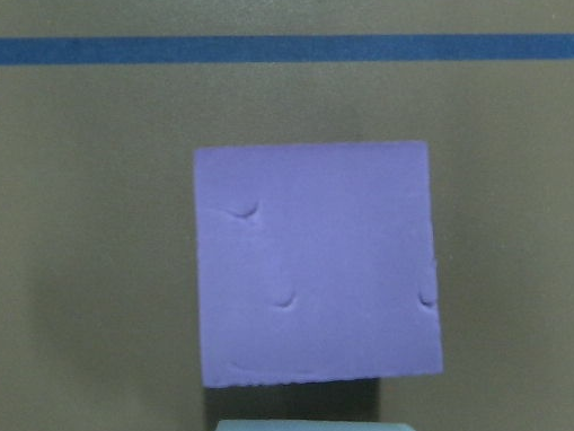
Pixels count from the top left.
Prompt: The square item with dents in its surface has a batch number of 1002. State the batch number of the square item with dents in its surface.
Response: Its batch number is 1002.

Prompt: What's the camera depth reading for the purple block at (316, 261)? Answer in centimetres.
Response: 13.2 centimetres

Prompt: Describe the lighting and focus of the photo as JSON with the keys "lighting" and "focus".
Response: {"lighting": "dim", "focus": "slightly soft"}

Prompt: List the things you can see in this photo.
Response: There is a purple square block, a strip of blue tape, a grey-brown surface, and the edge of a pale blue object at the bottom.

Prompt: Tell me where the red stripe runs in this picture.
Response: The stripe is blue rather than red, and it runs across the top of the picture.

